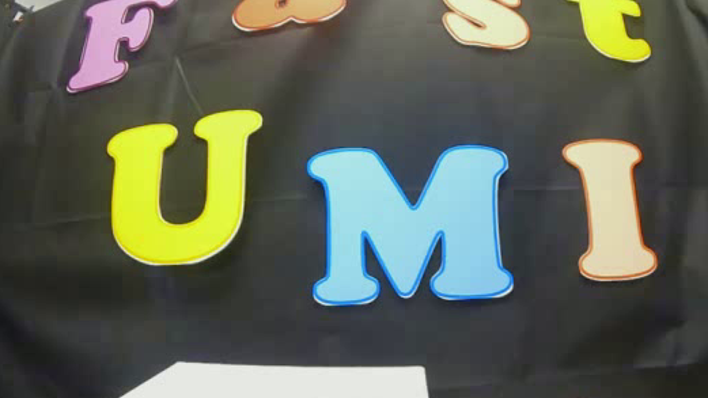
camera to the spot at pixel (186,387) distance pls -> 50 cm.
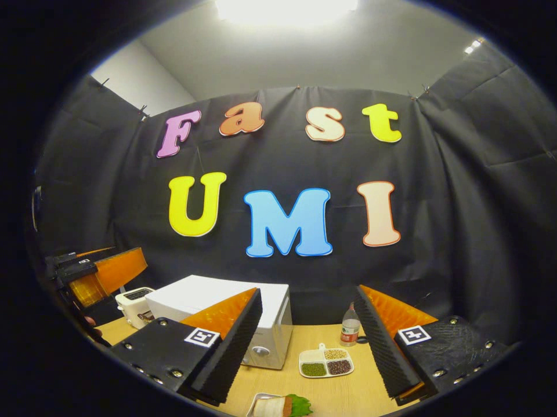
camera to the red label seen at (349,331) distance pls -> 42 cm.
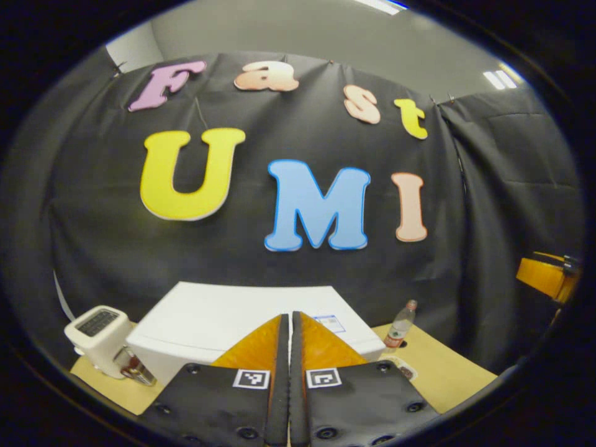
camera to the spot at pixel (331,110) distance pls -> 65 cm.
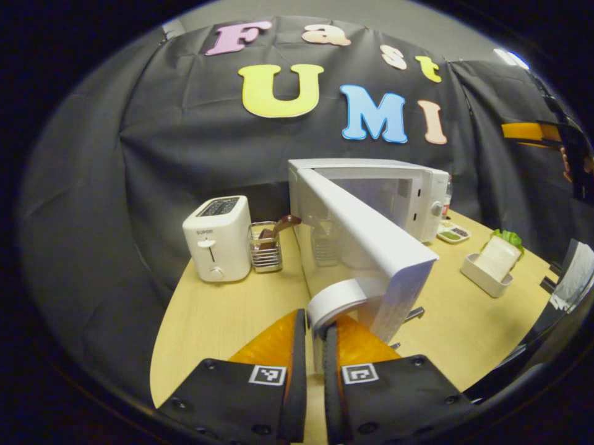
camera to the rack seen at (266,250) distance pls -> 48 cm.
